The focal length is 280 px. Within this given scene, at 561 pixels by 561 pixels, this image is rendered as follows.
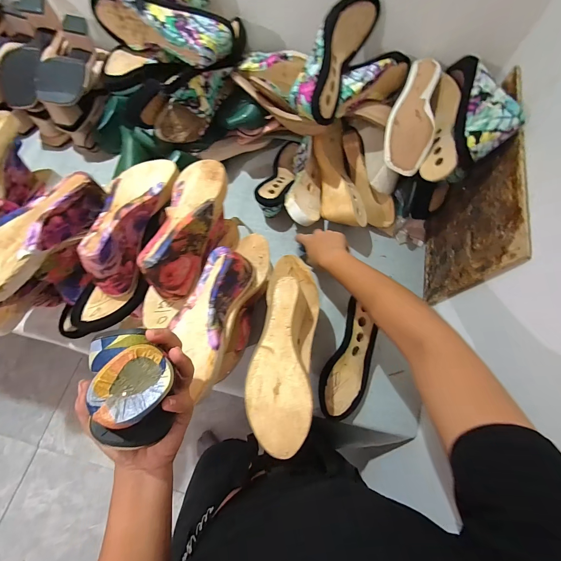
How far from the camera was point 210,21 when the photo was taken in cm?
50.2

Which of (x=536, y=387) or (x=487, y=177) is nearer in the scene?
(x=536, y=387)

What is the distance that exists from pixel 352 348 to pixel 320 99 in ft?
1.411

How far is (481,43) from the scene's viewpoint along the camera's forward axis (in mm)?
549

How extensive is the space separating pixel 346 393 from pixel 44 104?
0.879 meters

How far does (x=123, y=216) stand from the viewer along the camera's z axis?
1.362 ft

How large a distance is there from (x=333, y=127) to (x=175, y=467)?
50.15 inches

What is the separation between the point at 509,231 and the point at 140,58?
68.8 centimetres

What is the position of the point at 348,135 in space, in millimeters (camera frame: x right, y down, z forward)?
(146, -314, 616)

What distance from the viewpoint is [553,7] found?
1.448 feet

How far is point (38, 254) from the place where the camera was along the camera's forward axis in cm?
38.5

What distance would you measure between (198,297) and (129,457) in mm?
188

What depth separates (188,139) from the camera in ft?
1.985

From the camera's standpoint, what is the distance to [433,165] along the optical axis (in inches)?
20.14

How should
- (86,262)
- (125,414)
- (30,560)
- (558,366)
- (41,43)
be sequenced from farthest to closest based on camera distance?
(30,560), (41,43), (86,262), (558,366), (125,414)

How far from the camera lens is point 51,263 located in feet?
1.436

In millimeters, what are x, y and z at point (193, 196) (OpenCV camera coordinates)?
(-130, -126, 426)

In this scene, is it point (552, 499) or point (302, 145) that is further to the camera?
point (302, 145)

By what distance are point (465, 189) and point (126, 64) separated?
0.679 metres

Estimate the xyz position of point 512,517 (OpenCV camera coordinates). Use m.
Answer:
(0.179, 0.183, 0.219)

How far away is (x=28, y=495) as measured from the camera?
43.65 inches

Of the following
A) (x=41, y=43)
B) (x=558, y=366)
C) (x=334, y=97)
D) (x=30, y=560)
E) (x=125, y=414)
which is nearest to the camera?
(x=125, y=414)
